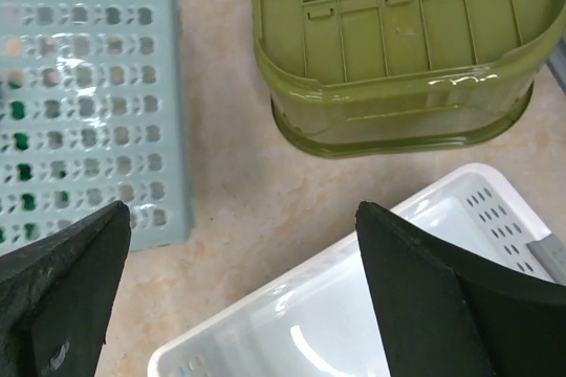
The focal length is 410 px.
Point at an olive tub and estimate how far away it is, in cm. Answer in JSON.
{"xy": [397, 35], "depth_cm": 32.8}
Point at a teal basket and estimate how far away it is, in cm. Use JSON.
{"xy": [78, 96], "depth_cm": 30.5}
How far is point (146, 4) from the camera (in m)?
0.32
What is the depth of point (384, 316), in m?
0.12
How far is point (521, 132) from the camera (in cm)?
41.9
